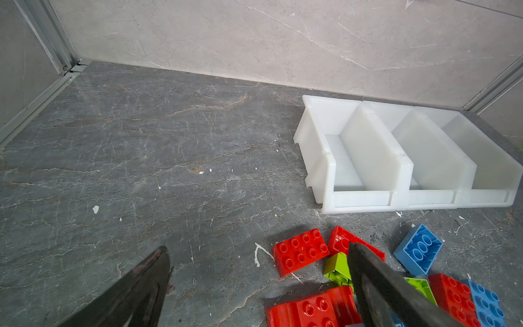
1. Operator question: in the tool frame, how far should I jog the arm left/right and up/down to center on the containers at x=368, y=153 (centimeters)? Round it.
right by 18 and down by 5
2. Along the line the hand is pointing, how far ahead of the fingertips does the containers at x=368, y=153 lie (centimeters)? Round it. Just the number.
22
